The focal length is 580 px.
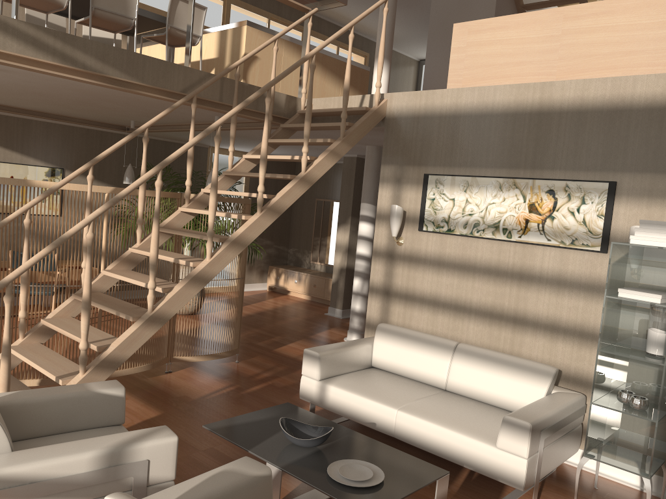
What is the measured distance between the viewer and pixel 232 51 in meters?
6.64

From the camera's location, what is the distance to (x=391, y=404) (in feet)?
12.5

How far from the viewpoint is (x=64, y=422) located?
293 cm

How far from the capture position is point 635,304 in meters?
3.57

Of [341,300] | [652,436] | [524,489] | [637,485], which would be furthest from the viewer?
[341,300]

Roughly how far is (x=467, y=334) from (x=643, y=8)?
2653 millimetres

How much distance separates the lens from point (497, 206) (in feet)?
14.6

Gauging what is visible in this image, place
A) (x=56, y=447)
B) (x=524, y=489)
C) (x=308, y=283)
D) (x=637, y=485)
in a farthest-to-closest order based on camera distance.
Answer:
(x=308, y=283) → (x=637, y=485) → (x=524, y=489) → (x=56, y=447)

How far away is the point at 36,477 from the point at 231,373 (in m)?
3.20

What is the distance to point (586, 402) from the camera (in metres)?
4.02

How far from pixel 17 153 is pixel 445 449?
20.8 ft

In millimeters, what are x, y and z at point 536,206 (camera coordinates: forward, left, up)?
(4247, -1502, 314)

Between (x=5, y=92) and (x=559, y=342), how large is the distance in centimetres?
565

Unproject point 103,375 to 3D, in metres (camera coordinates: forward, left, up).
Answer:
(3.46, 1.38, -0.76)

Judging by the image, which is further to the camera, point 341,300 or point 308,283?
point 308,283

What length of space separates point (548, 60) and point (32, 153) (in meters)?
6.15

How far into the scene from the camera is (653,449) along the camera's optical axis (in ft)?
10.4

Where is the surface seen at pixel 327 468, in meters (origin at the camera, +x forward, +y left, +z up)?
(2.96, 0.03, -1.12)

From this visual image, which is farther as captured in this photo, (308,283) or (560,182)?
(308,283)

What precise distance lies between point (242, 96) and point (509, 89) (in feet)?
7.76

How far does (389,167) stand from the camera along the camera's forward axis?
515cm

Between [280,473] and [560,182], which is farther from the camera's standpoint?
[560,182]

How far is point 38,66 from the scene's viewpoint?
4.03 meters
